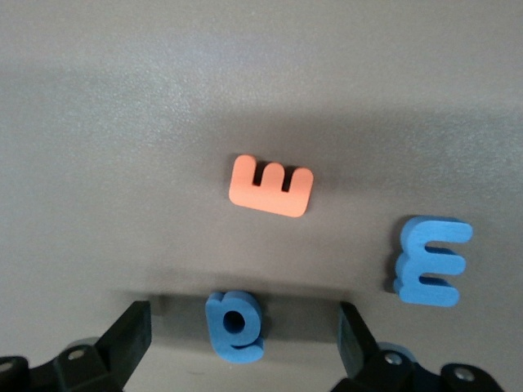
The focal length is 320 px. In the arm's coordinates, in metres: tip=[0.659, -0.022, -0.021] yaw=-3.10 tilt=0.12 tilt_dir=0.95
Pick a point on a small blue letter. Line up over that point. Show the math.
Small blue letter: at (235, 325)
Spot straight below the gripper: (244, 319)
Offset right in the image ≈ -0.001 m
Offset up in the image ≈ 0.007 m
Image right, in the arm's axes = (cos(yaw), sin(yaw)) = (cos(-3.10), sin(-3.10)) = (-0.999, -0.042)
Image up, in the arm's axes = (-sin(yaw), cos(yaw)) = (0.042, -0.999)
Move = offset right · image right + offset up · image up = -0.001 · (-0.999, -0.042) + 0.007 · (0.042, -0.999) = (0.001, -0.007) m
New position = tip + move = (0.659, -0.022) + (0.001, -0.007) = (0.660, -0.029) m
Distance to move = √(0.001² + (-0.007)²) = 0.007 m
Lined up before moving (within 0.02 m)? 0.007 < 0.02, so yes
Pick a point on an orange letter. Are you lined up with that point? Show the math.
Orange letter: at (271, 187)
Spot straight below the gripper: (244, 319)
Offset right in the image ≈ 0.017 m
Offset up in the image ≈ 0.072 m
Image right, in the arm's axes = (cos(yaw), sin(yaw)) = (cos(-3.10), sin(-3.10)) = (-0.999, -0.042)
Image up, in the arm's axes = (-sin(yaw), cos(yaw)) = (0.042, -0.999)
Move = offset right · image right + offset up · image up = 0.017 · (-0.999, -0.042) + 0.072 · (0.042, -0.999) = (-0.014, -0.073) m
New position = tip + move = (0.659, -0.022) + (-0.014, -0.073) = (0.645, -0.095) m
Distance to move = √((-0.014)² + (-0.073)²) = 0.074 m
Lined up (within 0.02 m)? 0.074 ≥ 0.02, so no
